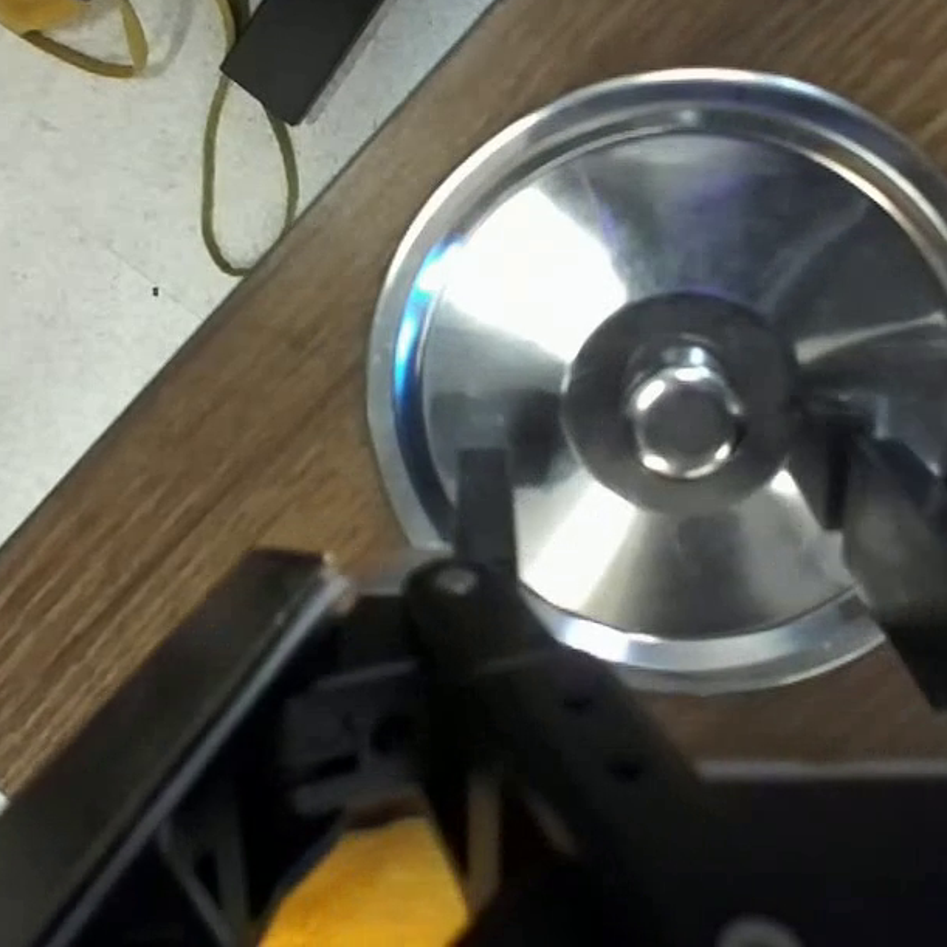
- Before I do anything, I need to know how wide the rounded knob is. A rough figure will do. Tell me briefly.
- Best guess: 17 mm.
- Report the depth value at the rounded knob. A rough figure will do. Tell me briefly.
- About 171 mm.
